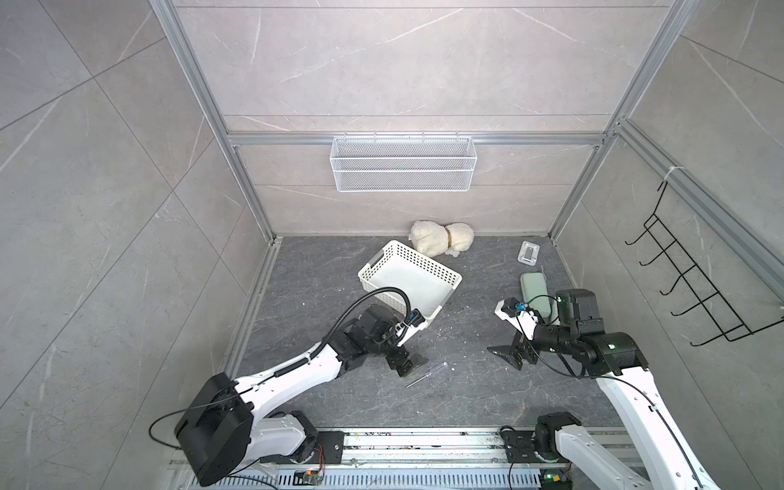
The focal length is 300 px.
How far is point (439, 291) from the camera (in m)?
1.062
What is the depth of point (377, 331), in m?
0.640
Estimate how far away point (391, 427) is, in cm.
79.0
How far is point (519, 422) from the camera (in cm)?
79.4
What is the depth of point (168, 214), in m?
0.724
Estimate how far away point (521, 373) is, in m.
0.880
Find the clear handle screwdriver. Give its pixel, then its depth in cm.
(443, 365), 88.0 cm
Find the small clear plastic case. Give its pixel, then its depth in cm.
(529, 250), 116.0 cm
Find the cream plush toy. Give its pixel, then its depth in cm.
(431, 239), 108.8 cm
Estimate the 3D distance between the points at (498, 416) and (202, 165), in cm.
108.8
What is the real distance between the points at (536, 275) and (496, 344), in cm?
31.8
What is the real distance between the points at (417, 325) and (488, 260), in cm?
57.1
